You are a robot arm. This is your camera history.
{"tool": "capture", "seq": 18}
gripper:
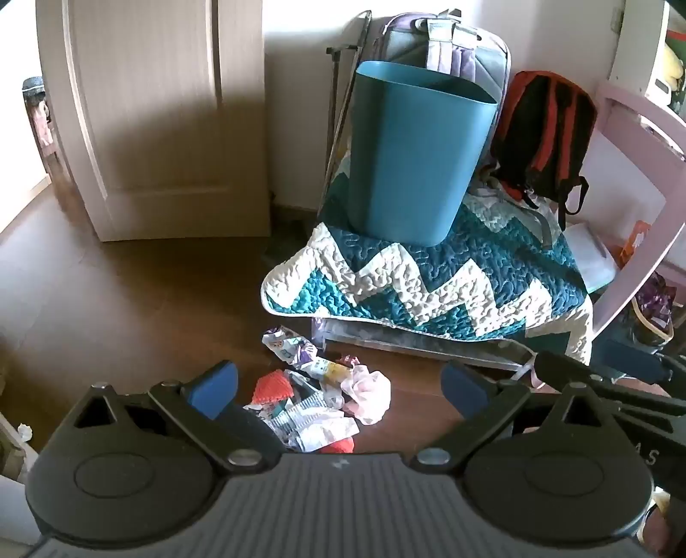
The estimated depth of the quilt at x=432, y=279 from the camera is 56.2 centimetres.
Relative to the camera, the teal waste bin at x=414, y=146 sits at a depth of 43.3 centimetres.
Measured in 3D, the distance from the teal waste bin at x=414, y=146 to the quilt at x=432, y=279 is 23.8 centimetres.
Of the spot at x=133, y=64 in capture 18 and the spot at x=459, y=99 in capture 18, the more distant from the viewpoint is the spot at x=133, y=64 in capture 18.
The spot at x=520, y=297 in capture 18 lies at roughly 54.9 centimetres from the camera.
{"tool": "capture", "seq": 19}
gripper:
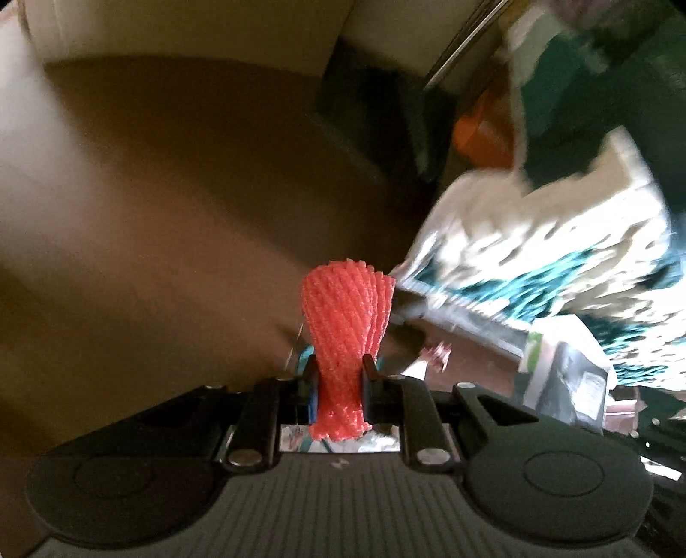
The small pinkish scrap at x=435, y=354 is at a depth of 48.7 centimetres.
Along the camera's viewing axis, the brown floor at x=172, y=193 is 42.3 centimetres out.
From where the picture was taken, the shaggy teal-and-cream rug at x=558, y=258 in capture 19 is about 16.2 centimetres away.
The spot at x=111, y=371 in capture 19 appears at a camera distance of 34.1 centimetres.
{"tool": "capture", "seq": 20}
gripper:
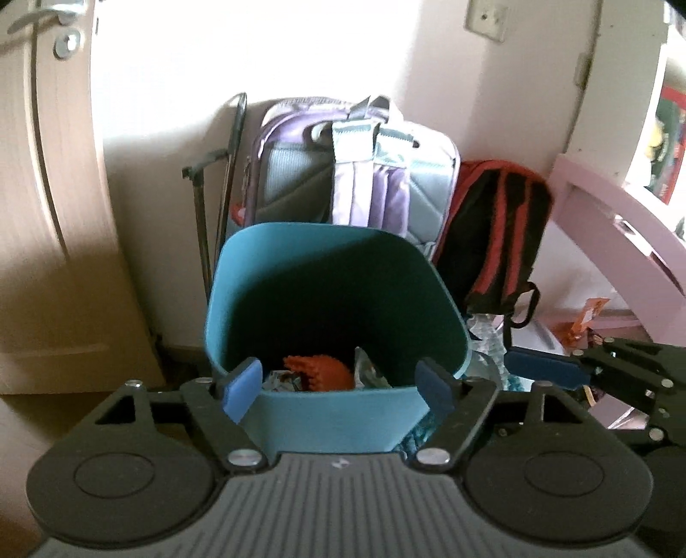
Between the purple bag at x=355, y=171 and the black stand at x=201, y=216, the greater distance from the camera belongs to the black stand.
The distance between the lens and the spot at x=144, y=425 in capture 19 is 6.5 centimetres.
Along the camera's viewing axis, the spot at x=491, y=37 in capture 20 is 42.5 centimetres out.
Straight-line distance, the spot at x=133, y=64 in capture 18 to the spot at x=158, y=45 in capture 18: 10.1 centimetres.
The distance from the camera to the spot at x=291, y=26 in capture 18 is 67.4 centimetres.
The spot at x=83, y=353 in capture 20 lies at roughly 66.9 centimetres from the camera.
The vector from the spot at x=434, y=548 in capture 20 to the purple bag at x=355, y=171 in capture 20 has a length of 39.4 centimetres.
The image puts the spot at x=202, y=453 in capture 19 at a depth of 6.0 centimetres.
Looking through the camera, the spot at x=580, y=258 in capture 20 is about 82.5 centimetres away.
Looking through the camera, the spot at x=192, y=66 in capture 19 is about 48.9 centimetres away.
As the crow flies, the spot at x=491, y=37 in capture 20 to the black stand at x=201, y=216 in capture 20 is 66.0 centimetres.
